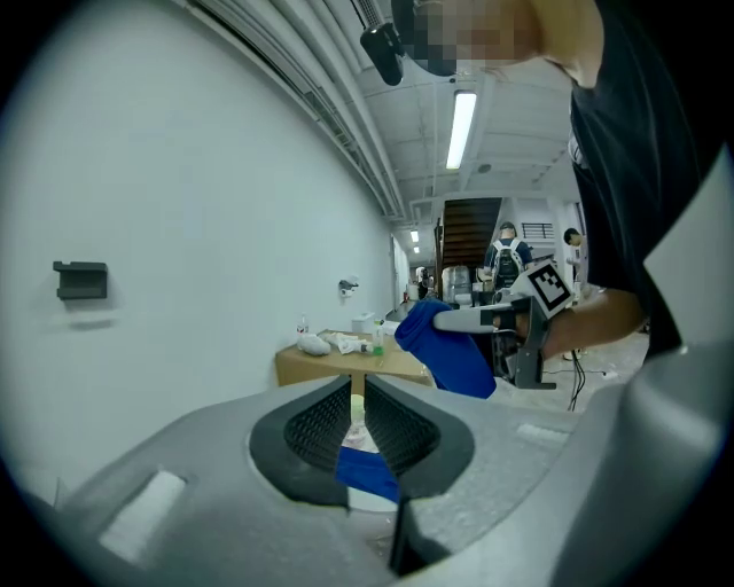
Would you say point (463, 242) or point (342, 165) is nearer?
point (342, 165)

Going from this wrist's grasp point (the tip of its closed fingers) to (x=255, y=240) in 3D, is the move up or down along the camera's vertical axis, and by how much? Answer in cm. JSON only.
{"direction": "up", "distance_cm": 32.5}

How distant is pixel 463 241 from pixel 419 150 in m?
2.741

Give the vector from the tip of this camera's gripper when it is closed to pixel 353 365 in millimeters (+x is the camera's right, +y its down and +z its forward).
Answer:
(-48, 301, 667)

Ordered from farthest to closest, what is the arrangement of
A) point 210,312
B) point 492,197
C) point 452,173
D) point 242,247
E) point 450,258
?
point 450,258, point 492,197, point 452,173, point 242,247, point 210,312

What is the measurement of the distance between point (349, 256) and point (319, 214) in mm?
653

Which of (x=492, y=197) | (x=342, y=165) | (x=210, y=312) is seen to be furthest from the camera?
(x=492, y=197)

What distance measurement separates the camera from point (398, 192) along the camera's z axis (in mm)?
2593

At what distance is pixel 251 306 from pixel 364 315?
107.9cm

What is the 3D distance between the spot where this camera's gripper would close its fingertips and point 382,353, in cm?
86.1

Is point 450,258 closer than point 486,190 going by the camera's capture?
No

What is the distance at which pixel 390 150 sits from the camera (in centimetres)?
204.4

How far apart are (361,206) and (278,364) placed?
2368mm

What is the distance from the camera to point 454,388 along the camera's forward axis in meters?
0.203

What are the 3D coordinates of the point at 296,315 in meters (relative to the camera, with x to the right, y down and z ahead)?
(-0.449, 0.176, 1.130)

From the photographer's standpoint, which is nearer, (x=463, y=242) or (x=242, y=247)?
(x=242, y=247)

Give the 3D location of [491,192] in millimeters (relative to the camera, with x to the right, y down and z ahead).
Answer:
(2502, -1906, 2632)

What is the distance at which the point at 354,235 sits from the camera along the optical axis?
7.125 feet

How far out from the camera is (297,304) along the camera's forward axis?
1.148 m

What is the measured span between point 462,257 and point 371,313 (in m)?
3.756

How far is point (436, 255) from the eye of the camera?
4560 millimetres

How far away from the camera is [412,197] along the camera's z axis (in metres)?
3.396

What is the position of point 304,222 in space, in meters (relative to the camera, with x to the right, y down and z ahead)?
(-0.442, -0.515, 1.241)

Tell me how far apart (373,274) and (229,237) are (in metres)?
2.296

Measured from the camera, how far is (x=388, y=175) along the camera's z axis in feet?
7.128

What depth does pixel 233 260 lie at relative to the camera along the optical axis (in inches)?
28.15

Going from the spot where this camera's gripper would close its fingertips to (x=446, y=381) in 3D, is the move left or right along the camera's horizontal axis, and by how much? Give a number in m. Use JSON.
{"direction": "right", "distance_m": 0.108}
